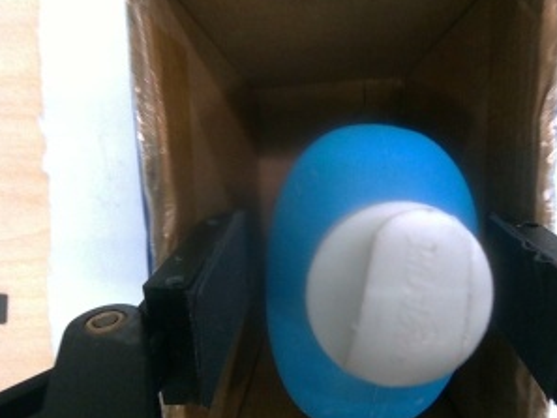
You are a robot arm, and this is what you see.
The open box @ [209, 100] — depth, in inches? Roughly 5.8 inches.
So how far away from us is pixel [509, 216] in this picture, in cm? Close to 9.5 centimetres.
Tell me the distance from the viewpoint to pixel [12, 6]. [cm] Roughly 29.0 centimetres.
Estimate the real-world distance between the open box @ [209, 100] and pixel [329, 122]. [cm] That's roughly 12.6 centimetres.
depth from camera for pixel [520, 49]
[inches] 3.9 inches from the camera.
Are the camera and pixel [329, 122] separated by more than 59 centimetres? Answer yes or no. No
